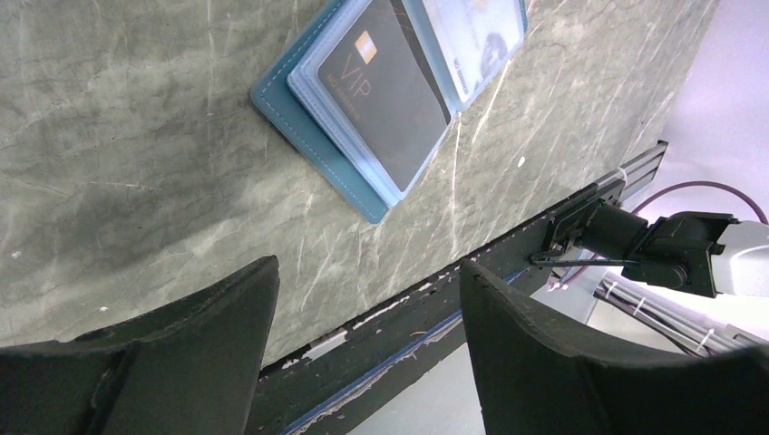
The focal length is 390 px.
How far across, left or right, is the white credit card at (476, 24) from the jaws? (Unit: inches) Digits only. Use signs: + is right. +2.1
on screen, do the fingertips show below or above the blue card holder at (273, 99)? below
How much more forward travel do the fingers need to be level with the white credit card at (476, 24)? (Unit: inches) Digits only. 4.8
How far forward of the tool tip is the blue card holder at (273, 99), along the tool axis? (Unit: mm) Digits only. 46
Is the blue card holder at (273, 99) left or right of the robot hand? left
